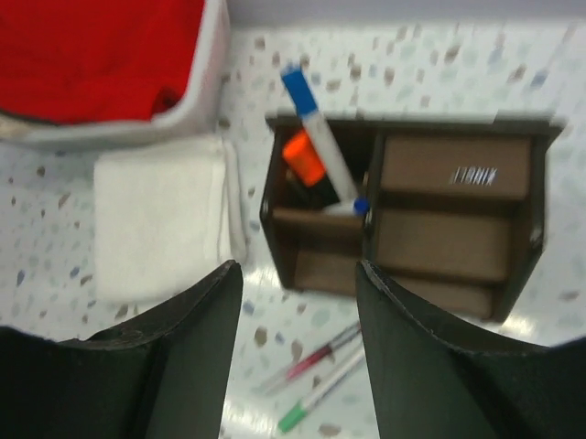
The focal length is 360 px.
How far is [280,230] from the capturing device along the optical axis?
28.4 cm

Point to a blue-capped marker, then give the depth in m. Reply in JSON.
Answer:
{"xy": [316, 137], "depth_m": 0.253}

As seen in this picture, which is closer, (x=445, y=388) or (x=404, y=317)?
(x=445, y=388)

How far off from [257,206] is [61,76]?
258 mm

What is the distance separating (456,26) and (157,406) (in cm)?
49.6

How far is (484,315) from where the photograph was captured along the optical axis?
290 mm

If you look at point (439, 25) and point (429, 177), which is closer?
point (429, 177)

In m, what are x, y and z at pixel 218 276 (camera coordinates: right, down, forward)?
(-0.027, 0.017, 0.121)

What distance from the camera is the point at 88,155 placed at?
51.2 cm

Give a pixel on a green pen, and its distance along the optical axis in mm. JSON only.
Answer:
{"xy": [320, 393], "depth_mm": 341}

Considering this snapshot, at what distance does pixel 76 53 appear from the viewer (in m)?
0.406

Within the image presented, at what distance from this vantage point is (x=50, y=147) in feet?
1.577

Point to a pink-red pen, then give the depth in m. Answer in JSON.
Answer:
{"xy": [311, 357], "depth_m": 0.351}

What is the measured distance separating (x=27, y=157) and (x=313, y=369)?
53.0 cm

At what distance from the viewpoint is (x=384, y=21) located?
0.452 meters

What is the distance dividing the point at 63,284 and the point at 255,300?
0.264 metres

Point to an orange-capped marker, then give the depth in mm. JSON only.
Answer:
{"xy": [304, 157], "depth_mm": 272}

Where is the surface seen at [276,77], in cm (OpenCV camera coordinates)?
(-3.0, -19.3, 46.8)

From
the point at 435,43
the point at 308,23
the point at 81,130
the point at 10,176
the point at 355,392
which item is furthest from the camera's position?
the point at 10,176

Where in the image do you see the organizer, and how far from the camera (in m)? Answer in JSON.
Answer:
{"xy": [458, 169], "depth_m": 0.242}

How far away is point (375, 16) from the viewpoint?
45.7 centimetres

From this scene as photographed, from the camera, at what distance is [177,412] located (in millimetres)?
74
